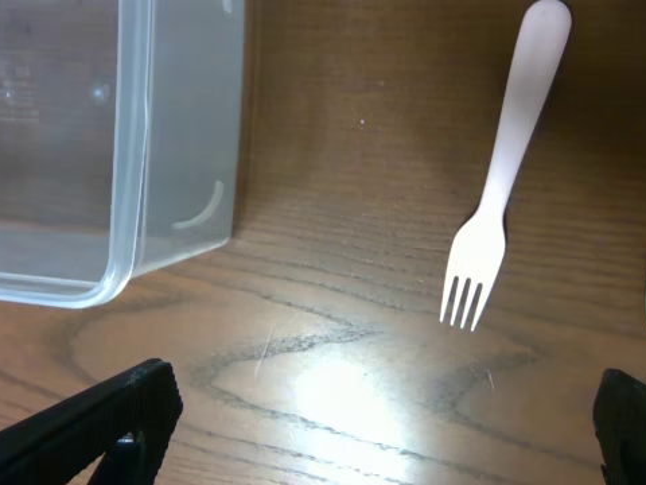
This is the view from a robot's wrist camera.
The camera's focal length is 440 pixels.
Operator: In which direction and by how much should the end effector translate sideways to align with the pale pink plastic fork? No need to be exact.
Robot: 5 cm to the right
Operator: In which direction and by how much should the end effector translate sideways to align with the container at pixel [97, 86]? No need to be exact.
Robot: 16 cm to the left
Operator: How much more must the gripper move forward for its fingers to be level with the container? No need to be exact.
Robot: 18 cm
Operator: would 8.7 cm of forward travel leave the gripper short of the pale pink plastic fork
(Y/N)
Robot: Y
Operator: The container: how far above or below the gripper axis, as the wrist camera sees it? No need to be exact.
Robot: 5 cm up
